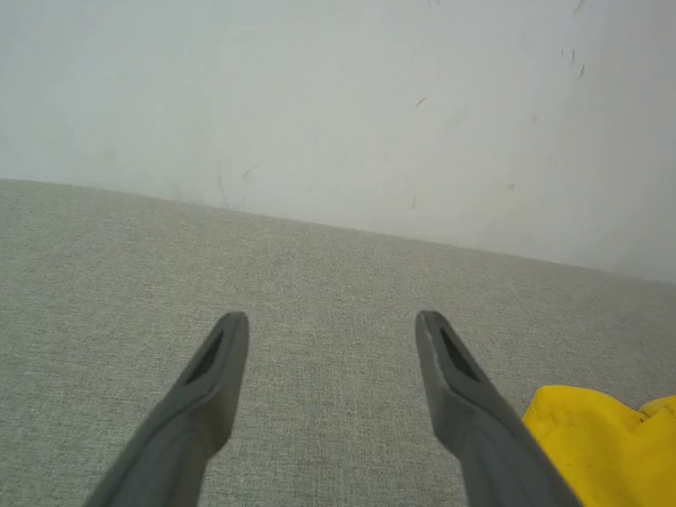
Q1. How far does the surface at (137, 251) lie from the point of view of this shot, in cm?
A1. 33.9 centimetres.

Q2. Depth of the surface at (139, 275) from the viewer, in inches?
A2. 12.2 inches.

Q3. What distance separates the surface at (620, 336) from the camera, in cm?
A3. 35.0 centimetres.

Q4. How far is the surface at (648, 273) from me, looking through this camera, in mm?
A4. 651 millimetres.

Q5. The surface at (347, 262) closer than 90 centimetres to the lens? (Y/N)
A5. Y.

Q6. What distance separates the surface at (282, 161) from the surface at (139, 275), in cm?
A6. 29.2 centimetres.

